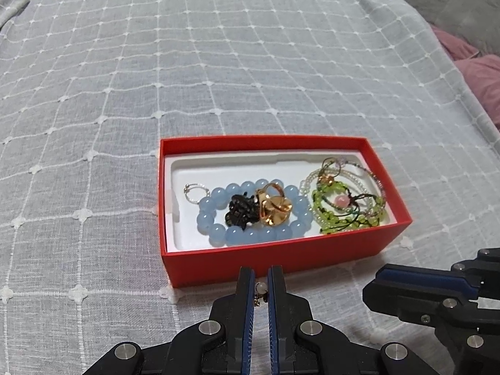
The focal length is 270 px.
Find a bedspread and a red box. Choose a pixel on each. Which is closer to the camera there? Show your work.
Bedspread: pixel (83, 76), depth ~ 33.4 cm
Red box: pixel (213, 265), depth ~ 15.8 cm
Comparison: 15.8 < 33.4
Answer: red box
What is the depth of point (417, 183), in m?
0.303
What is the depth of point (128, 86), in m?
0.326
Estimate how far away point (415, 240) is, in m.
0.243
